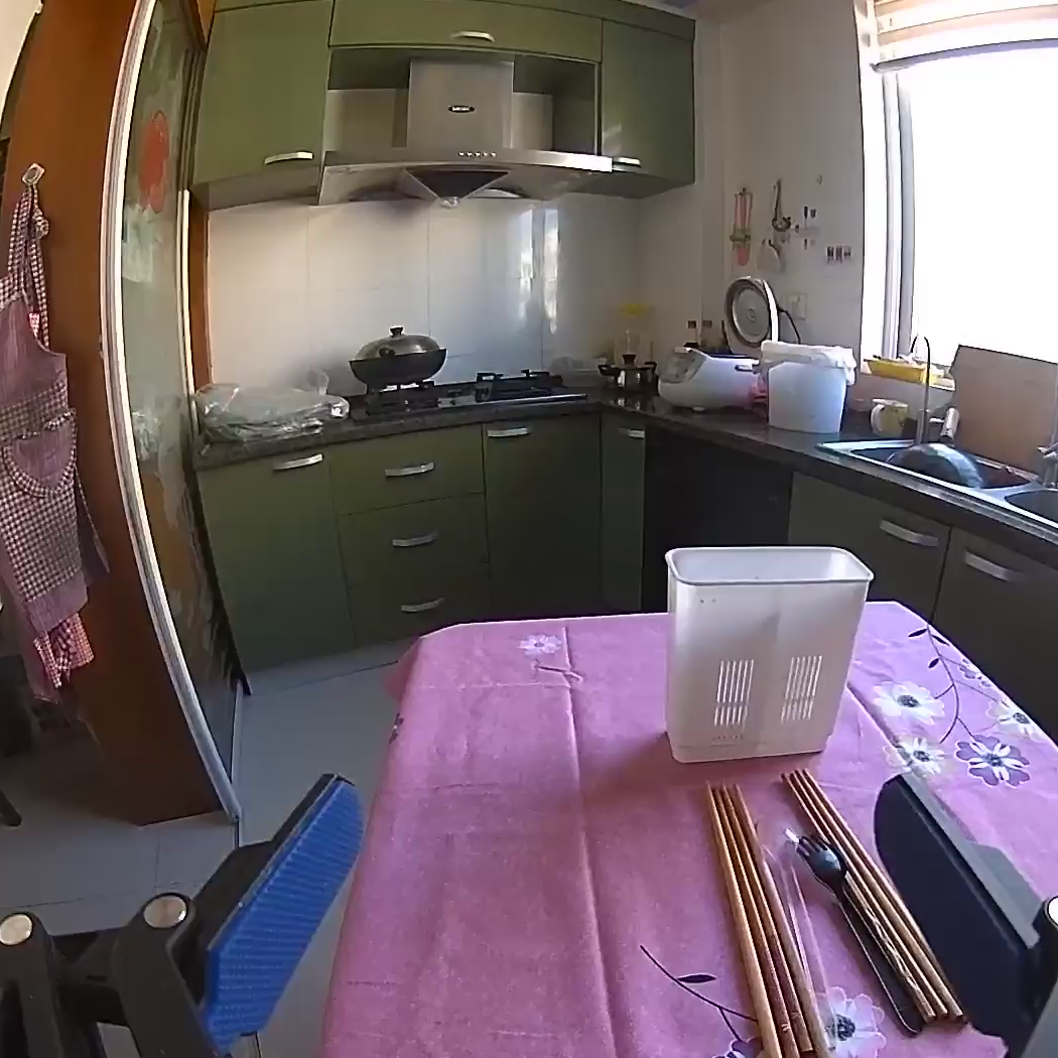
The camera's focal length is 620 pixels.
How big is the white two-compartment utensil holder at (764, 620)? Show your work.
True size: about 16.4 cm
Edges: (769, 547), (770, 755)
Size in the image = sqrt((770 - 769)^2 + (755 - 547)^2) = 208 px
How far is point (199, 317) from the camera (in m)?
1.579
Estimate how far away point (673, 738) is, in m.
0.469
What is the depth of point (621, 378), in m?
2.145
